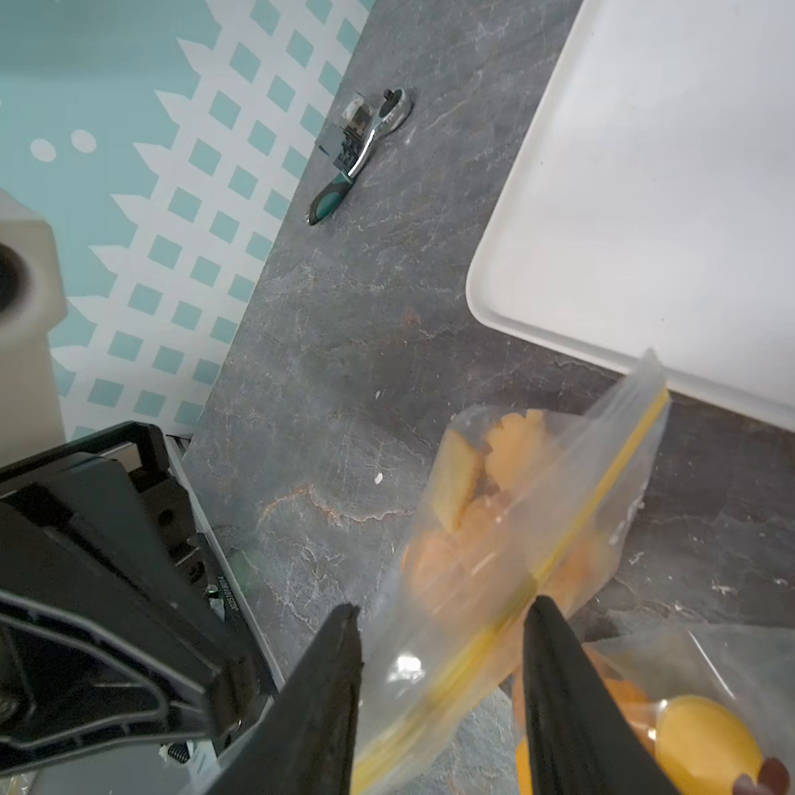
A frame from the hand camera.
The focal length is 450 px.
left/right + up/down from the gripper's centerline to the white tray at x=785, y=169
Use a full sentence.
Answer:
The planar move that aligns the end effector with the white tray at x=785, y=169 is 14.9 centimetres right and 8.0 centimetres up.
Tell me the distance from the viewpoint to the white tray at x=785, y=169. Use a full sentence.
Answer:
Measured from the camera, the white tray at x=785, y=169 is 19.2 centimetres away.
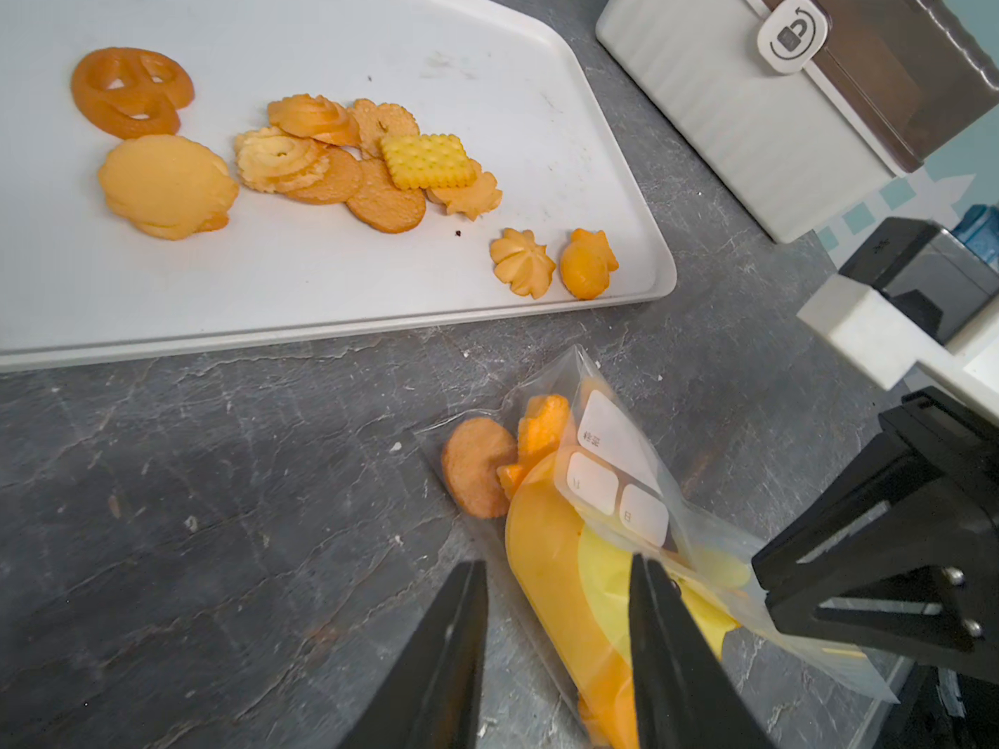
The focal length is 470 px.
left/right + up/down from the gripper's centerline to the white tray at x=15, y=278
Use a full sentence.
Answer:
The planar move that aligns the end effector with the white tray at x=15, y=278 is 17.6 centimetres left and 3.0 centimetres up.
Tell me the distance from the viewpoint to the ziploc bag at x=601, y=506. Use a full sentence.
Answer:
Measured from the camera, the ziploc bag at x=601, y=506 is 19.5 centimetres away.
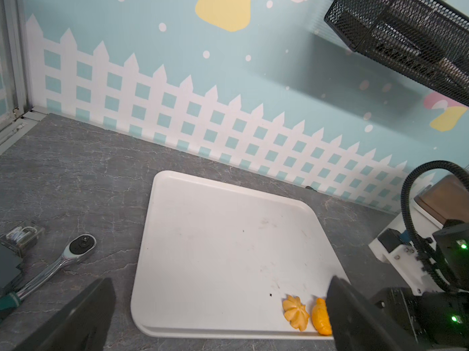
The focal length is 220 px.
Tell me the distance from the viewpoint to the white tray at x=236, y=246. Use a full sentence.
Answer:
Measured from the camera, the white tray at x=236, y=246 is 39.0 centimetres away.
